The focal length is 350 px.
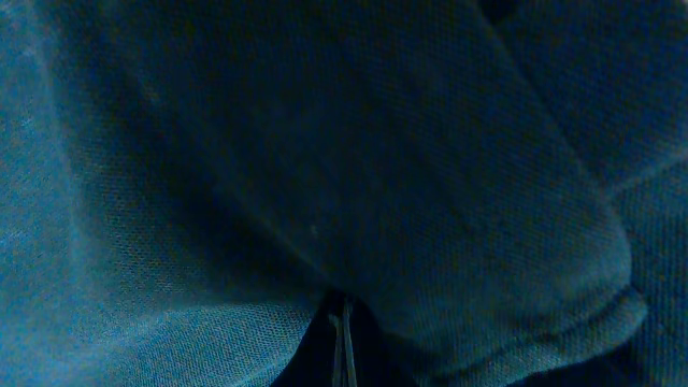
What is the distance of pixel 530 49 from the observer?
70 millimetres

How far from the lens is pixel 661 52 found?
0.206 feet

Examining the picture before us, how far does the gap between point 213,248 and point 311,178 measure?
1.28 inches

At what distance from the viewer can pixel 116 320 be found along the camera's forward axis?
9.6 centimetres

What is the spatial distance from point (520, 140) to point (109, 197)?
0.318 feet

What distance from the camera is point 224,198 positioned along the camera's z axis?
0.090 m

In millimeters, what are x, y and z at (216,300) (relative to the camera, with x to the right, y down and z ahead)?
(-33, 29, 93)

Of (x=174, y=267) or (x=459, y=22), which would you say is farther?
(x=174, y=267)

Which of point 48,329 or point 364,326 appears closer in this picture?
point 364,326

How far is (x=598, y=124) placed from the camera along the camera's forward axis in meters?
0.070

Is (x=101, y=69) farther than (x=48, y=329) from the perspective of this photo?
No

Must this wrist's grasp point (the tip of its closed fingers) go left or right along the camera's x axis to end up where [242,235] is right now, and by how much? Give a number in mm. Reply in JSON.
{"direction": "left", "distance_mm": 26}

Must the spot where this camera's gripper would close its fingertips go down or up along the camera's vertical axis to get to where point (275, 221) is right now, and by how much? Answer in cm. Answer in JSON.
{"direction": "up", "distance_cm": 2.7}

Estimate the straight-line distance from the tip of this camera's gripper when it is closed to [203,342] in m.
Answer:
0.039

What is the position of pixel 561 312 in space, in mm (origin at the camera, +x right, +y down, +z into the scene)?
(52, 28, 81)

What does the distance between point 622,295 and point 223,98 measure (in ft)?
0.341

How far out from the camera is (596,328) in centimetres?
8.1

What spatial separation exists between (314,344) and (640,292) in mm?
76

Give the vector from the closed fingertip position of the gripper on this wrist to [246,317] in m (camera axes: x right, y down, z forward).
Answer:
(-0.025, -0.001, -0.002)

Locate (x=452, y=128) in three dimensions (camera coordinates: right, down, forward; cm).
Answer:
(2.3, -1.3, 7.3)

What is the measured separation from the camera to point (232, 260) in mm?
92

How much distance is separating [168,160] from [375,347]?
66 mm

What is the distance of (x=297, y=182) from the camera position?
86mm

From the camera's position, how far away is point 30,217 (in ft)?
0.327

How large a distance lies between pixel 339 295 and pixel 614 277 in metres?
0.064
